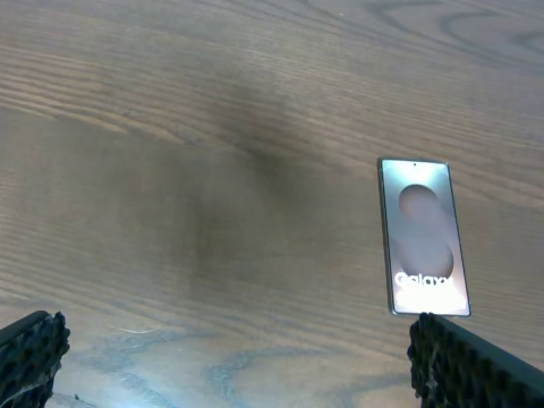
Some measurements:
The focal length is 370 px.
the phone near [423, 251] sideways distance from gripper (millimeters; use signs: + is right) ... +189
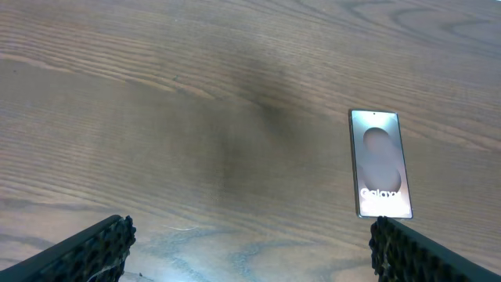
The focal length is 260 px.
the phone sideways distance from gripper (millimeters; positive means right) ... +189
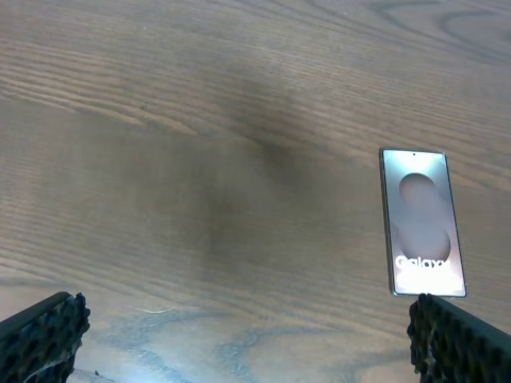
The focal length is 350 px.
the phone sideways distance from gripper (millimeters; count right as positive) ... +189
